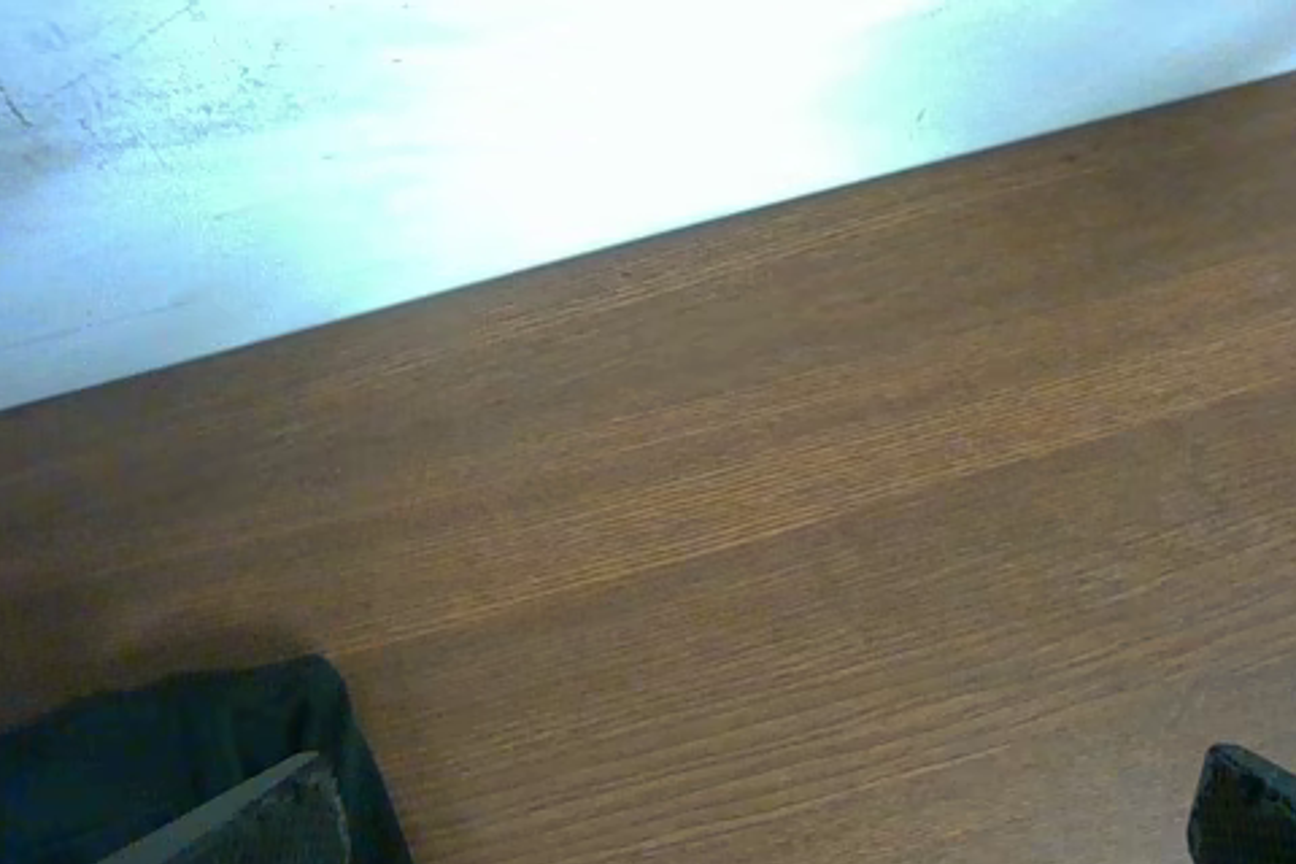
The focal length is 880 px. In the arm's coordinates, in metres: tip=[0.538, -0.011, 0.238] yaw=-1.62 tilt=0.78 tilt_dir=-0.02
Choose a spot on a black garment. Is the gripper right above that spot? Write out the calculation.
Black garment: pixel (36, 797)
Going straight down, the gripper lands at: (786, 787)
Gap right in the image: about -0.262 m
Gap up in the image: about -0.008 m
Image right, in the arm's axes = (cos(yaw), sin(yaw)) = (cos(-1.62), sin(-1.62)) = (-0.049, -0.999)
Image up, in the arm's axes = (-sin(yaw), cos(yaw)) = (0.999, -0.049)
Move = gap right * image right + gap up * image up = -0.262 * (-0.049, -0.999) + (-0.008) * (0.999, -0.049) = (0.005, 0.262) m
Target = tip + move = (0.538, -0.011) + (0.005, 0.262) = (0.543, 0.251) m
Length of the move = sqrt(0.005^2 + 0.262^2) = 0.262 m
Lined up (within 0.02 m)? 0.262 >= 0.02, so no
